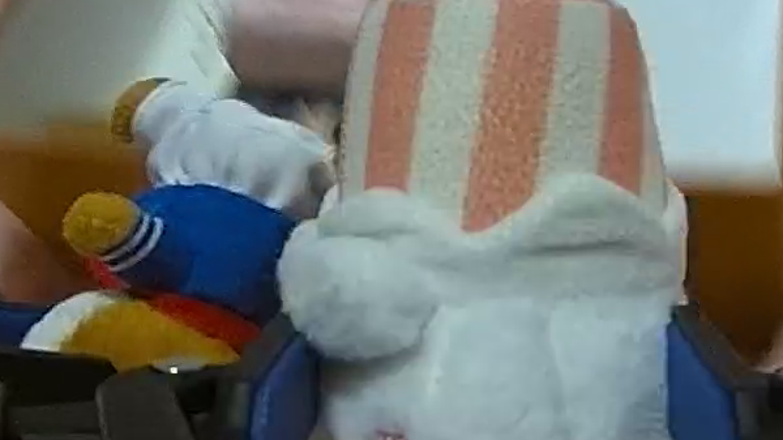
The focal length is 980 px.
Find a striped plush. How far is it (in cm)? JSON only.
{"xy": [501, 260], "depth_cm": 12.8}
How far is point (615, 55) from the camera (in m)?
0.14
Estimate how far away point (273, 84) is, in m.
0.40
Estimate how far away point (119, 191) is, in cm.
30.0
